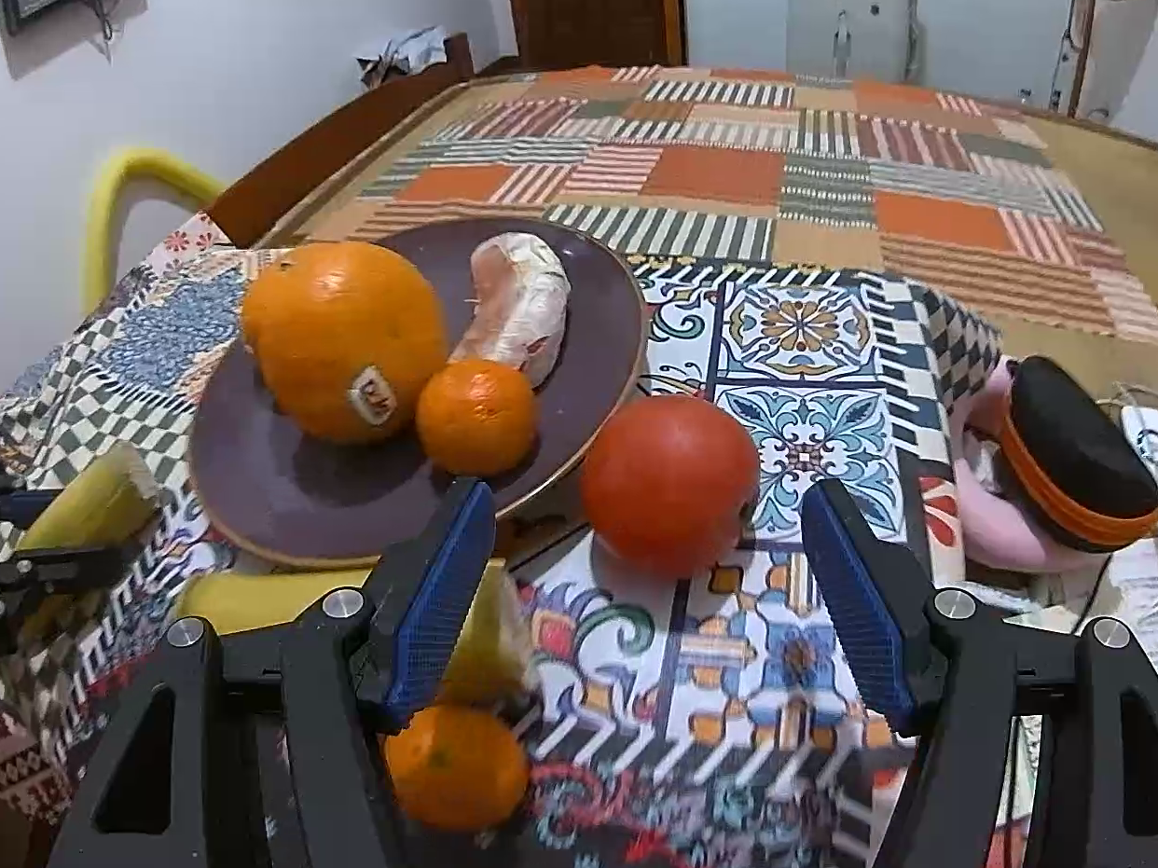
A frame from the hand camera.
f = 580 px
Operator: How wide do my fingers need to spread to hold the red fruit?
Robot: 1.8 in
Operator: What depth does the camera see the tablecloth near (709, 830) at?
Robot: 4.0 in
